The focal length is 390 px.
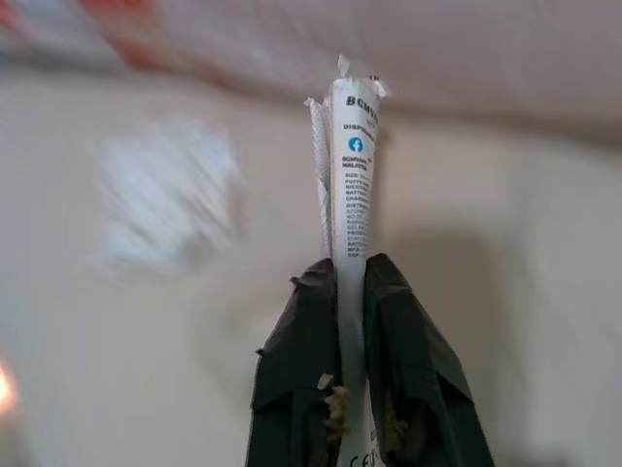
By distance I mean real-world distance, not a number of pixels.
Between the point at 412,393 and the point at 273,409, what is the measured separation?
0.021 meters

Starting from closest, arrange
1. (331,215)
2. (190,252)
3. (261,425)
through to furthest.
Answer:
1. (261,425)
2. (331,215)
3. (190,252)

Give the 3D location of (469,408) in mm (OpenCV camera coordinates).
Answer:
(24, 28, 60)

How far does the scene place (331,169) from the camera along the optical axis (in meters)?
0.096

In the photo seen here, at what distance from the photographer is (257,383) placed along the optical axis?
0.065 metres

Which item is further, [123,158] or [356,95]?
[123,158]

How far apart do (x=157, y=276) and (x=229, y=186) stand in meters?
0.040

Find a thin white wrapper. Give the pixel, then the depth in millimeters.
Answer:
[351,165], 95 millimeters

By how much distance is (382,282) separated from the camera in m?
0.080

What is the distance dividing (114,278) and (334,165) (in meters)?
0.093

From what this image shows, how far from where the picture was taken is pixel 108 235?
0.470ft

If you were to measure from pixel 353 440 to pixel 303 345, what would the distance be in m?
0.035

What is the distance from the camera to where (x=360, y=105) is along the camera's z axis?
104mm

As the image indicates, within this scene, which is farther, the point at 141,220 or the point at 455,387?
the point at 141,220

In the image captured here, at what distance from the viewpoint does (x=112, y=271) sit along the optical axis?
0.460 feet

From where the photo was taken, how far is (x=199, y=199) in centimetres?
14.4

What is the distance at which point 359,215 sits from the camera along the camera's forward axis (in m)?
0.095

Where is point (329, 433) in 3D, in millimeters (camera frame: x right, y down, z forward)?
(3, 35, 66)
